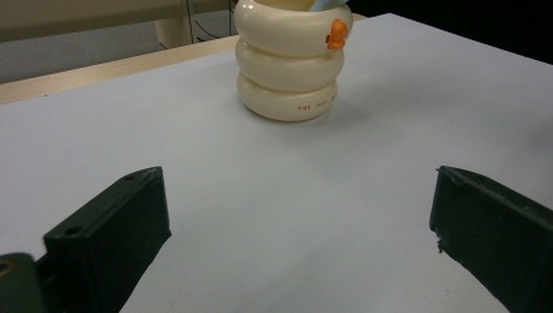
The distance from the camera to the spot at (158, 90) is 31.2 cm.
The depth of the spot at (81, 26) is 131.6 cm.
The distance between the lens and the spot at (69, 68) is 171.1 cm.
